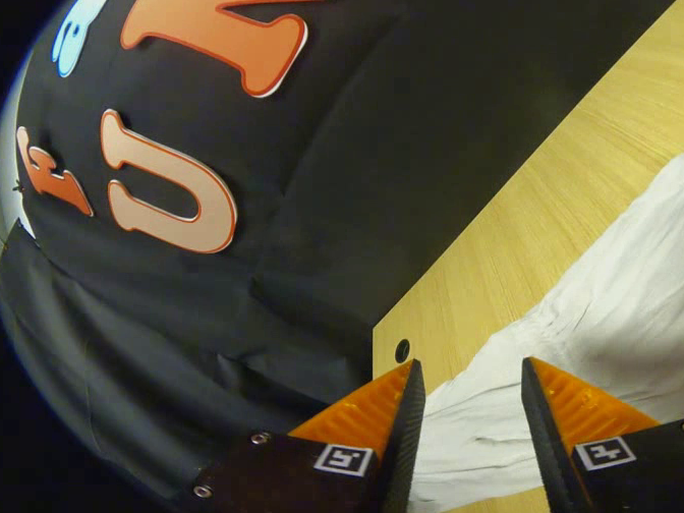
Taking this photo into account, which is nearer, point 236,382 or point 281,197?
point 281,197

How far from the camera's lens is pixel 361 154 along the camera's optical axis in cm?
40.9

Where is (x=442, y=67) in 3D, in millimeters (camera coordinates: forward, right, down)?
(305, 98, -247)

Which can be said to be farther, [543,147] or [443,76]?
[543,147]

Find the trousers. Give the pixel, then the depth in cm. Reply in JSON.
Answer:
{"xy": [683, 287], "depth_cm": 13.6}

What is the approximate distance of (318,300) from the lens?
697mm

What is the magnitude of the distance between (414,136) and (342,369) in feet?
2.18

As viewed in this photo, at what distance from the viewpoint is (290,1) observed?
0.25 metres

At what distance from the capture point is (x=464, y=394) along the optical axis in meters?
0.33

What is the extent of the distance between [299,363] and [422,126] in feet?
2.31

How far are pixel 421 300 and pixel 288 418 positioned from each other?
0.69 meters

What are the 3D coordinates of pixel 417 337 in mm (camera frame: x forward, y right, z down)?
(542, 123, 161)

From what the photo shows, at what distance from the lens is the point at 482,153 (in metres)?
0.39

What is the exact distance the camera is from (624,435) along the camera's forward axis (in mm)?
49

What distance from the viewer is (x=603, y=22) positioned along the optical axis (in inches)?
8.23

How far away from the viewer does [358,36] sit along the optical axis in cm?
28.4

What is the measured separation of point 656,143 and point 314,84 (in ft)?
1.31

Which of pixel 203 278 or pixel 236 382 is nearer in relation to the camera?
pixel 203 278
